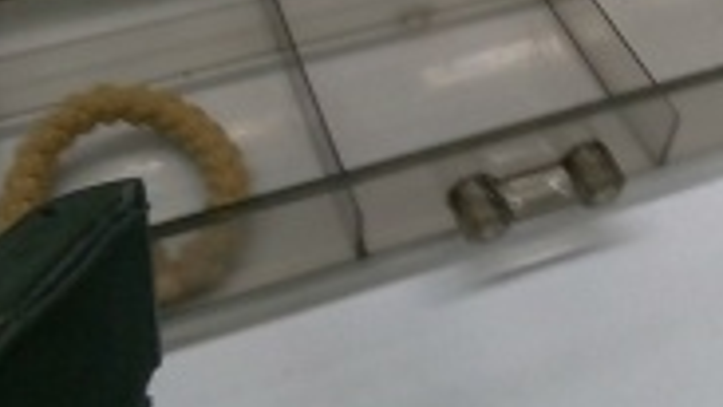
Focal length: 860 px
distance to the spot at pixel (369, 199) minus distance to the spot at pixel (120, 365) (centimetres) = 7.7
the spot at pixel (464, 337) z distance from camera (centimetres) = 17.0
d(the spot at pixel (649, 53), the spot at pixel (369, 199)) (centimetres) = 9.7
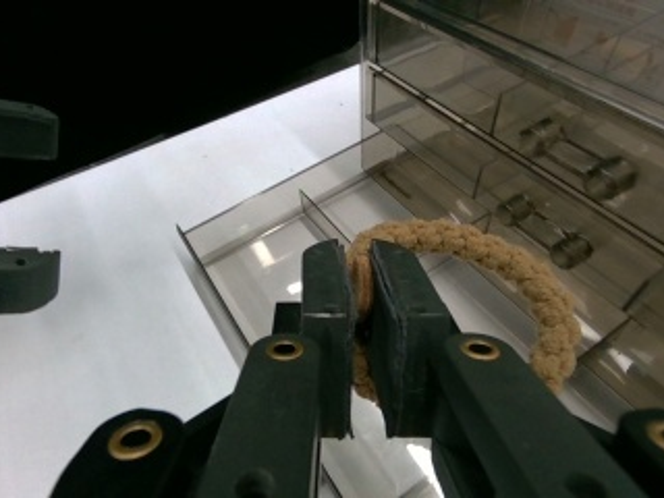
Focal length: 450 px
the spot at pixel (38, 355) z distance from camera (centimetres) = 20.8
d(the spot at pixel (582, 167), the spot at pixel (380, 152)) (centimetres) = 12.0
